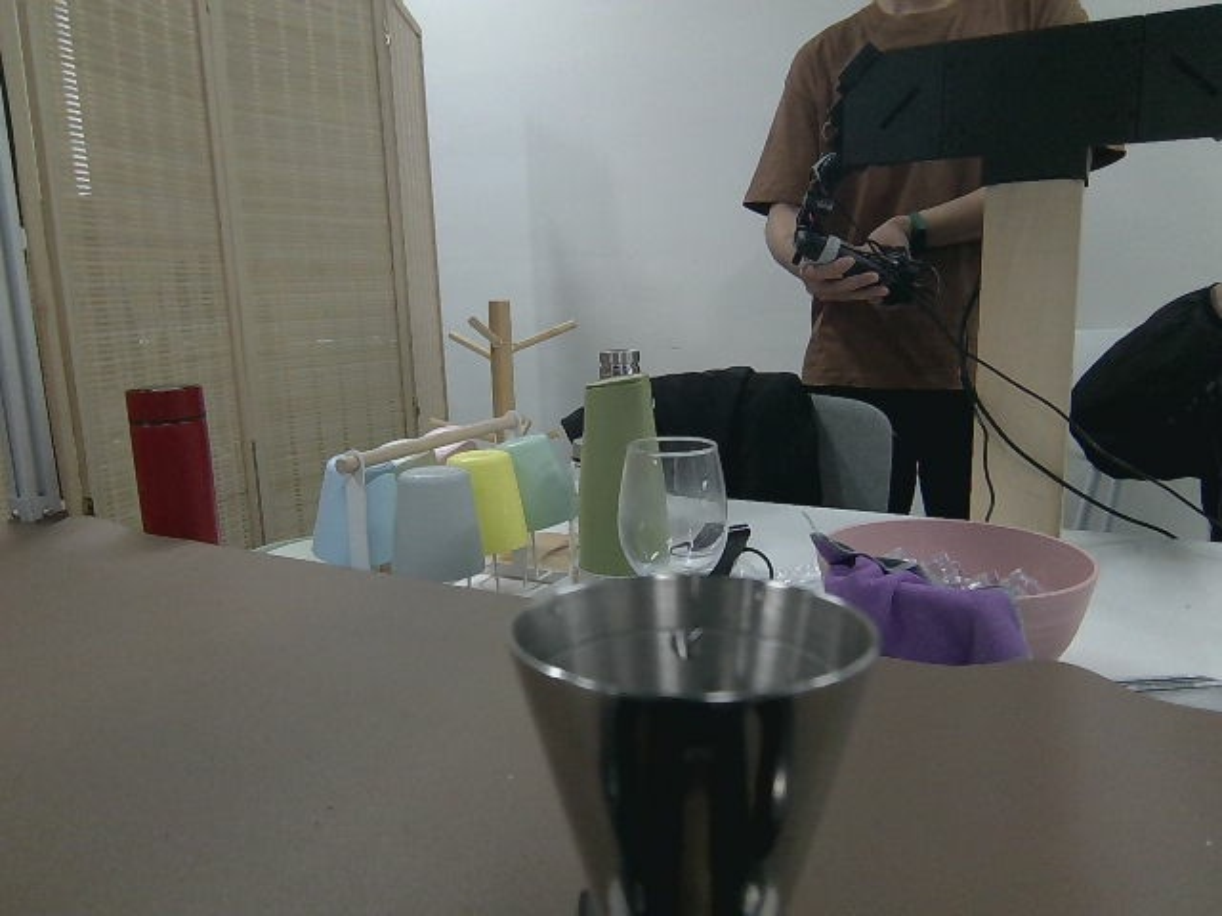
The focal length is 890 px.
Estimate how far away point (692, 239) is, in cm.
253.1
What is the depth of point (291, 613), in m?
0.569
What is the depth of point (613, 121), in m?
2.546
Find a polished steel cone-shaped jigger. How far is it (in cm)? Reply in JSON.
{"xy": [694, 701], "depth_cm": 17.3}
